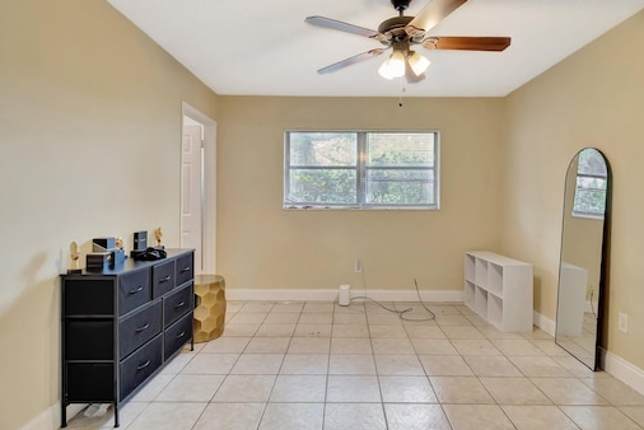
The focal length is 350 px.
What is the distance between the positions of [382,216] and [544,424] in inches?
105

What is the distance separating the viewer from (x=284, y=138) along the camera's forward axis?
4287mm

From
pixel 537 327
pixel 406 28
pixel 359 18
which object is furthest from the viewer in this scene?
pixel 537 327

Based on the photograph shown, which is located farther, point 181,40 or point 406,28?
point 181,40

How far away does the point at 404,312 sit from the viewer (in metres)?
3.87

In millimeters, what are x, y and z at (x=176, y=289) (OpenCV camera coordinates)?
(-1060, 543, 2676)

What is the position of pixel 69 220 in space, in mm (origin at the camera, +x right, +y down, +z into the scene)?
(-1411, 26, 2081)

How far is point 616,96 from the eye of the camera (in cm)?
231

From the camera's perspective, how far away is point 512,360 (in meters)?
2.67

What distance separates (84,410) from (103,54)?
2178 mm

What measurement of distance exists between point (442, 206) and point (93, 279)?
3.52 m

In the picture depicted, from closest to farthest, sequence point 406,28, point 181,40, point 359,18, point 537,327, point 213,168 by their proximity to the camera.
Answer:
point 406,28 → point 359,18 → point 181,40 → point 537,327 → point 213,168

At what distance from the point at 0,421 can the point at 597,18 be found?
409 centimetres

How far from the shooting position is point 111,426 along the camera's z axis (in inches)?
80.7

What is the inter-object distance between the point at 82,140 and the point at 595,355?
148 inches

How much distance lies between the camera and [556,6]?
2.08 meters

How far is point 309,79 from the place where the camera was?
3.61 meters

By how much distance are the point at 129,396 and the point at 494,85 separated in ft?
13.8

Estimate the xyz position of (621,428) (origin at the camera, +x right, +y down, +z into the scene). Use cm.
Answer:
(168, 119, 184)

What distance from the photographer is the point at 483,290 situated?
3.71m

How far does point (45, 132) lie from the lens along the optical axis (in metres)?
1.91

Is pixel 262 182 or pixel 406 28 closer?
pixel 406 28

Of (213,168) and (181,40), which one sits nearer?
(181,40)
